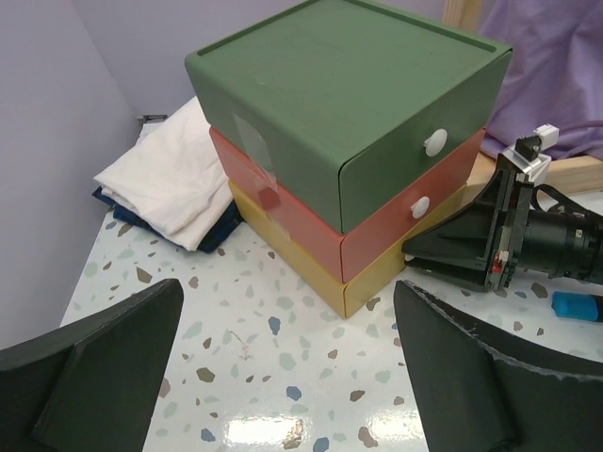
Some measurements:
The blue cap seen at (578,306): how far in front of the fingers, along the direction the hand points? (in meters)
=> 0.098
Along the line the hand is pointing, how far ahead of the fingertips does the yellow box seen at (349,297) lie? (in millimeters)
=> 103
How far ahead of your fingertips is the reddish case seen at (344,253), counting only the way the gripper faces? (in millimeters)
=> 96
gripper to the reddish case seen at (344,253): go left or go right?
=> right
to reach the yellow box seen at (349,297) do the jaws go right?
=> Yep.
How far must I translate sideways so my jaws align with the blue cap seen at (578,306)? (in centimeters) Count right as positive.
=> 27.5
